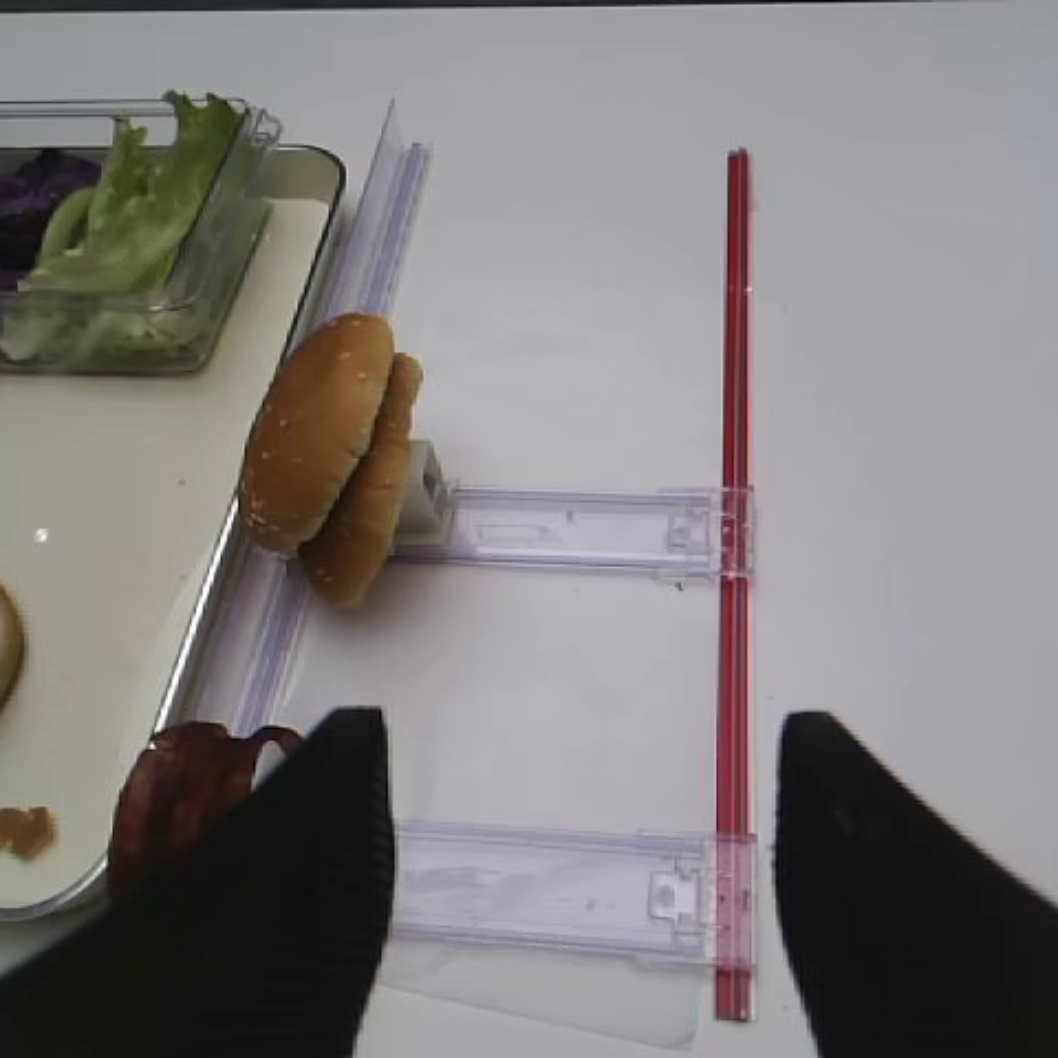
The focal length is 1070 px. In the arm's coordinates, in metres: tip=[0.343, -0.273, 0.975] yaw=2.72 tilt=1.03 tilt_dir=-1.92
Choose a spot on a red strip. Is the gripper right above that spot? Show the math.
Red strip: pixel (735, 671)
Going straight down, the gripper lands at: (673, 1044)
Gap right in the image ≈ 0.024 m
Gap up in the image ≈ 0.103 m
Image right, in the arm's axes = (cos(yaw), sin(yaw)) = (cos(2.72), sin(2.72)) = (-0.912, 0.409)
Image up, in the arm's axes = (-sin(yaw), cos(yaw)) = (-0.409, -0.912)
Move = gap right × image right + gap up × image up = 0.024 × (-0.912, 0.409) + 0.103 × (-0.409, -0.912) = (-0.064, -0.084) m
New position = tip + move = (0.343, -0.273) + (-0.064, -0.084) = (0.279, -0.357) m
Length of the move = √((-0.064)² + (-0.084)²) = 0.106 m
Lined up (within 0.02 m)? 0.106 ≥ 0.02, so no
